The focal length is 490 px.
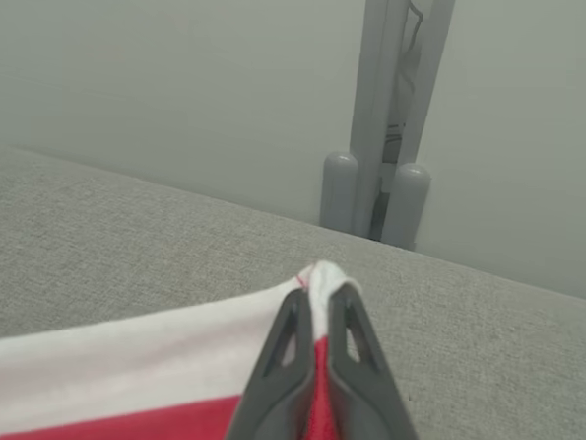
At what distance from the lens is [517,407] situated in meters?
0.16

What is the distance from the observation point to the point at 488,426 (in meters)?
0.15

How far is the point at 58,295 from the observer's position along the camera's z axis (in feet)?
0.62

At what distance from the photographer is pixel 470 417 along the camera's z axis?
155mm

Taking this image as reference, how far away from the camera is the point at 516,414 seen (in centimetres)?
15.6

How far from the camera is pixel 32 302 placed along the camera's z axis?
7.38 inches
